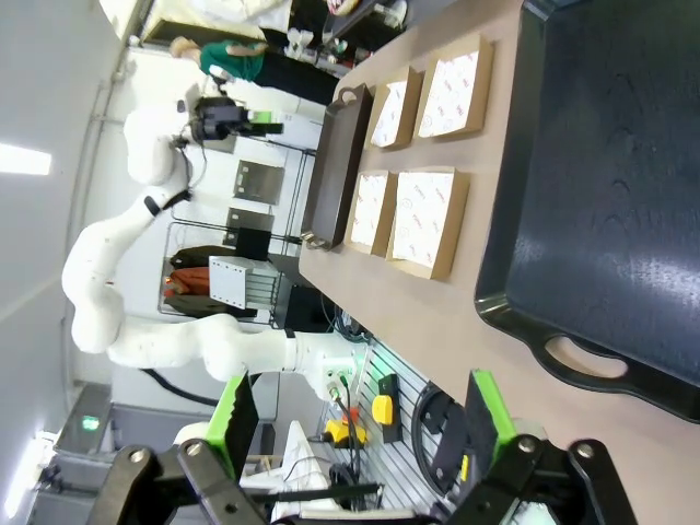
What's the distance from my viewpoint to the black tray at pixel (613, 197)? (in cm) 28.1 centimetres.
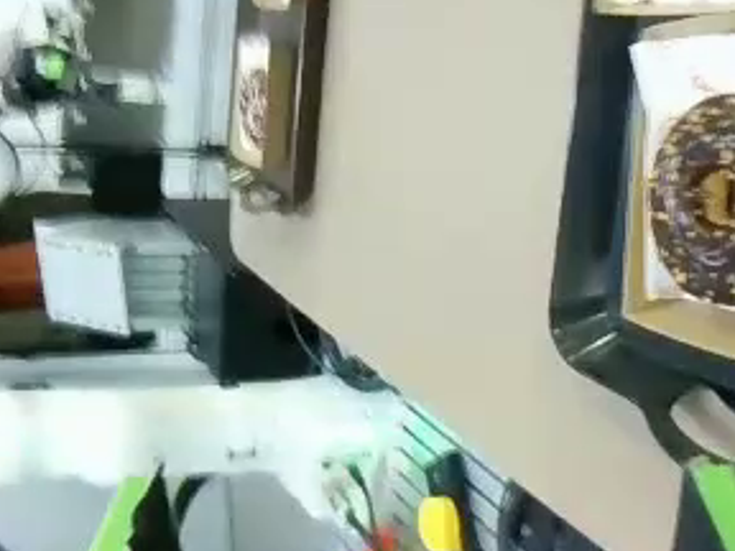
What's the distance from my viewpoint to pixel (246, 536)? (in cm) 455.0 centimetres.
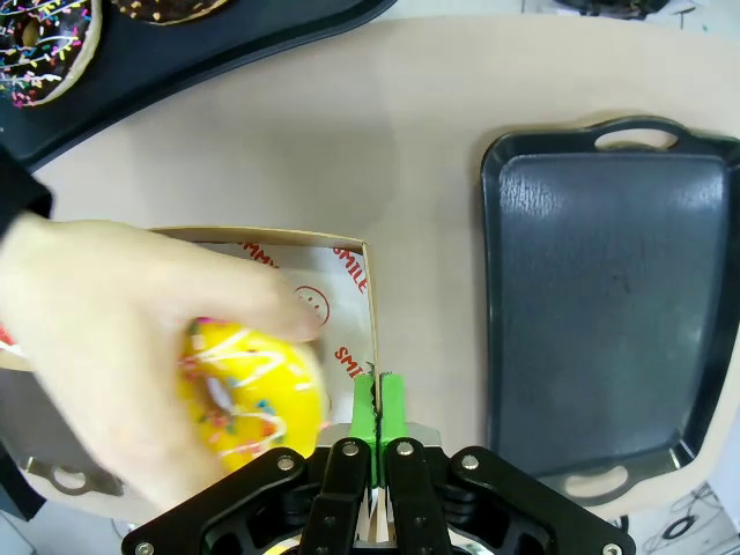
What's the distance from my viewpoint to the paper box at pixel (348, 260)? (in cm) 15.2 centimetres.
